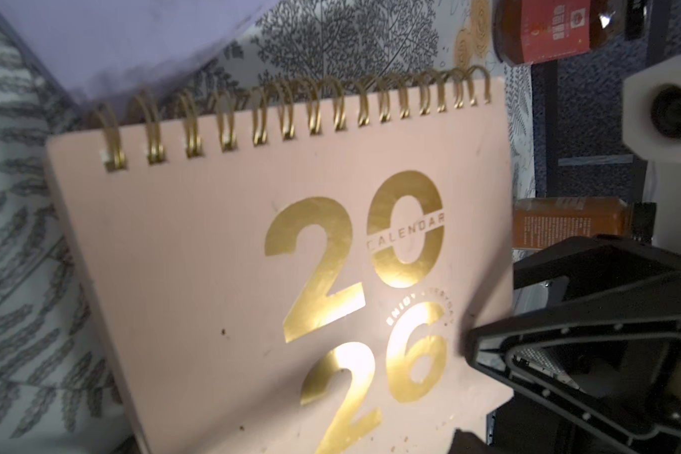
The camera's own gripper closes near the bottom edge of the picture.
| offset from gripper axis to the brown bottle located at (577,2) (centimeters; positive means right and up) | (19.1, 12.9) |
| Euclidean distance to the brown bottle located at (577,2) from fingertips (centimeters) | 31.5 |
